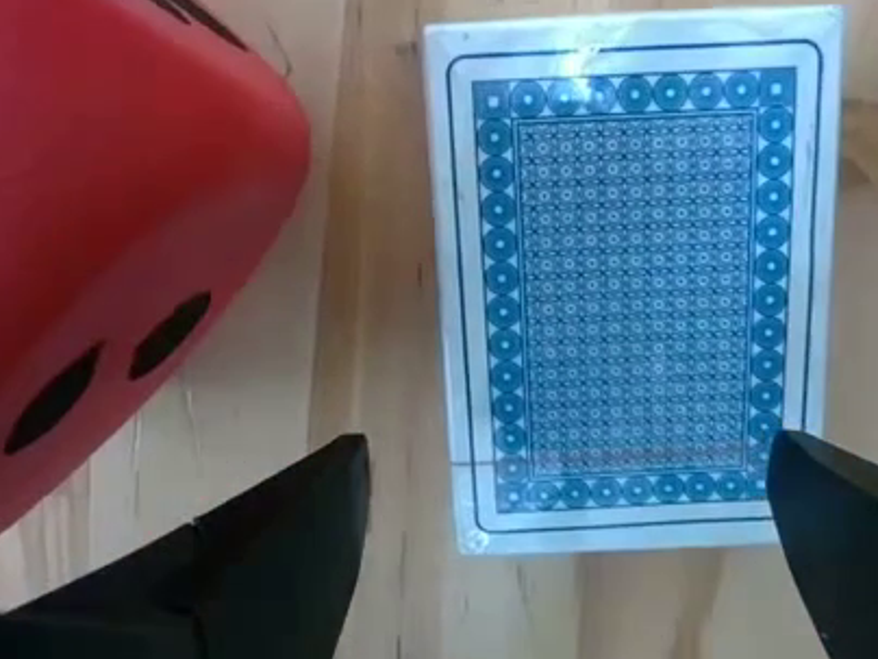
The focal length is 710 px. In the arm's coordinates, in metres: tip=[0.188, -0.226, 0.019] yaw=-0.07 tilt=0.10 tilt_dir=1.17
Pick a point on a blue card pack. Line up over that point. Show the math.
Blue card pack: pixel (629, 277)
Going straight down, the gripper lands at: (565, 425)
Offset right in the picture ≈ 0.010 m
Offset up in the picture ≈ 0.027 m
Picture right, in the arm's axes = (cos(yaw), sin(yaw)) = (cos(-0.07), sin(-0.07)) = (0.998, -0.070)
Picture up, in the arm's axes = (-sin(yaw), cos(yaw)) = (0.070, 0.998)
Move = offset right × picture right + offset up × picture up = 0.010 × (0.998, -0.070) + 0.027 × (0.070, 0.998) = (0.012, 0.026) m
Target = tip + move = (0.188, -0.226) + (0.012, 0.026) = (0.200, -0.200) m
Distance to move = √(0.012² + 0.026²) = 0.029 m
Lined up before the move (within 0.02 m)? 0.029 ≥ 0.02, so no
